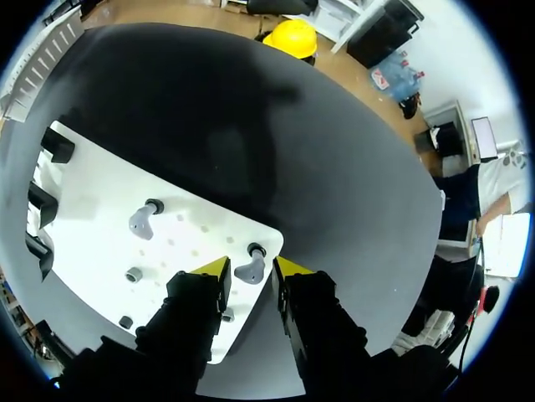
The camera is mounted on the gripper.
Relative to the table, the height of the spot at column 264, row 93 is 0 mm.
